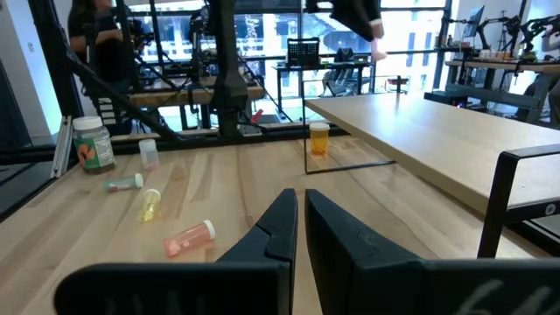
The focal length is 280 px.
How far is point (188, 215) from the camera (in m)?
0.435
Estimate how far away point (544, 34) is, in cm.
276.5
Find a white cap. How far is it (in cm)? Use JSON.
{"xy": [86, 122], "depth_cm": 56.3}
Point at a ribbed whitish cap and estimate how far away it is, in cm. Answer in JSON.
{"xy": [318, 126], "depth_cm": 65.0}
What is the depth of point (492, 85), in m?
3.362
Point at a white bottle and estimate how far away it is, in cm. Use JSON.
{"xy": [149, 149], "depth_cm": 59.3}
